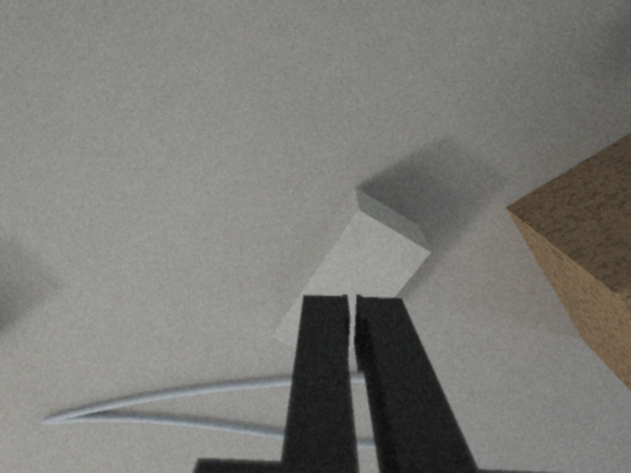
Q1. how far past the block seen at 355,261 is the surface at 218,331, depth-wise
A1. 0.064 meters.

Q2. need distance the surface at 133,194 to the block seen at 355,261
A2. 0.129 meters.

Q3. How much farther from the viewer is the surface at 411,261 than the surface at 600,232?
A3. 0.032 meters.

